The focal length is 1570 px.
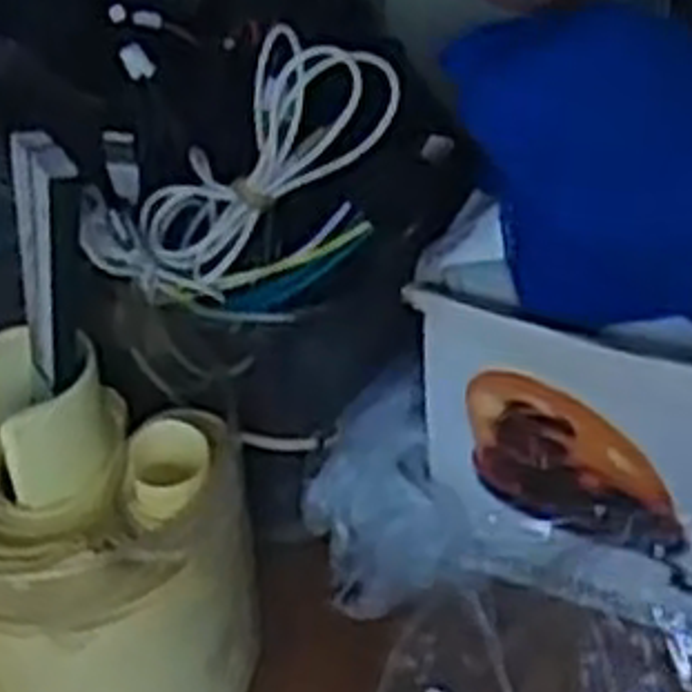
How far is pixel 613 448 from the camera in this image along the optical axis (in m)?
0.53

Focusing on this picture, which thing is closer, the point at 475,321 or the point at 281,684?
the point at 475,321

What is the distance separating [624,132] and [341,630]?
20.7 centimetres

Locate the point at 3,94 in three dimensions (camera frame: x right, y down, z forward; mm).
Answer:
(-155, -113, 699)

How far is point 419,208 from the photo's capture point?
1.744ft

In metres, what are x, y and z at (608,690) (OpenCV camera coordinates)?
(0.080, 0.105, 0.486)

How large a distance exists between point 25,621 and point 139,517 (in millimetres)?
53

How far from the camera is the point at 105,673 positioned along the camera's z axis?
1.694ft

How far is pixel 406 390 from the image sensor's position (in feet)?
1.88

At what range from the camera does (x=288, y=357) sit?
592mm

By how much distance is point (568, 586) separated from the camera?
58.7 cm

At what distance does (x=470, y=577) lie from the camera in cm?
60.8

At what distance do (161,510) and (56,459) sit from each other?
3.9 centimetres

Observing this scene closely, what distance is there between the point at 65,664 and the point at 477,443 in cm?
16.2

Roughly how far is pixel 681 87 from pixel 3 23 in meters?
0.31

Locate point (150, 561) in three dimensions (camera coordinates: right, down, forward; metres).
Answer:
(-0.064, 0.070, 0.511)

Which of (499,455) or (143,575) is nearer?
(143,575)

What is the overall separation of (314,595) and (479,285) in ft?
0.47

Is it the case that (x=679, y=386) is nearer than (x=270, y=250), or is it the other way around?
(x=679, y=386)

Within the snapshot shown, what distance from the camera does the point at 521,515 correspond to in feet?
1.89

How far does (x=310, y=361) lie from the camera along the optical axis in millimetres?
593
